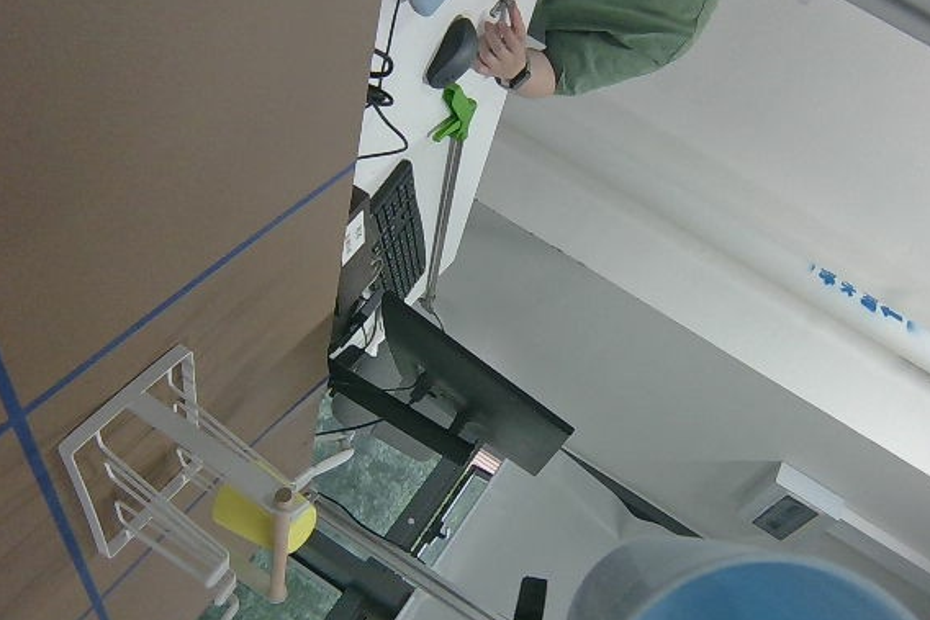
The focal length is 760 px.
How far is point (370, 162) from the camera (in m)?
1.091
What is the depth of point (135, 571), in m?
0.876
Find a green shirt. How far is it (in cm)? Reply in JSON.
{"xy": [623, 8], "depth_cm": 139.8}
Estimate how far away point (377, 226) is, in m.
1.208
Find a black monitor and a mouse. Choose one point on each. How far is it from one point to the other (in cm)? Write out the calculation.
Black monitor: at (492, 411), depth ≈ 113.1 cm
Mouse: at (455, 54), depth ≈ 108.1 cm
Gap in the image plane ≈ 51.5 cm
Depth gap = 113.1 − 108.1 = 5.0 cm
Distance = √(gap in the image plane² + depth gap²) = √(51.5² + 5.0²) = 51.7 cm
